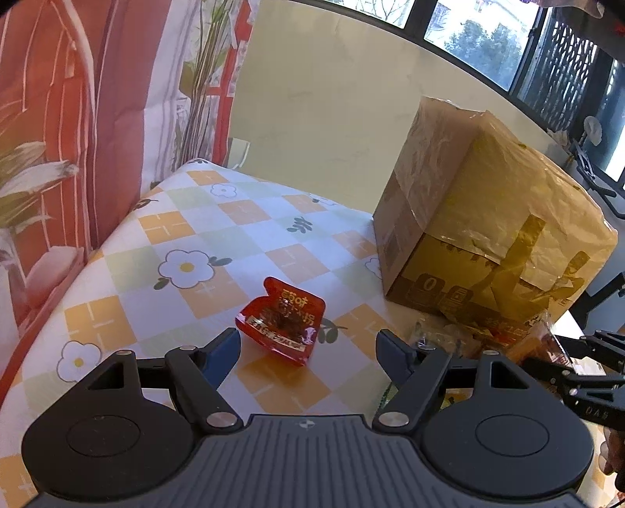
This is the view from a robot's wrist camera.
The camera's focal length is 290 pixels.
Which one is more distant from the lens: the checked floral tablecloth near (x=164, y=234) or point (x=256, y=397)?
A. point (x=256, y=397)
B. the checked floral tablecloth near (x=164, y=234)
B
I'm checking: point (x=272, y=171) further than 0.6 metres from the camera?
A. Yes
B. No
A
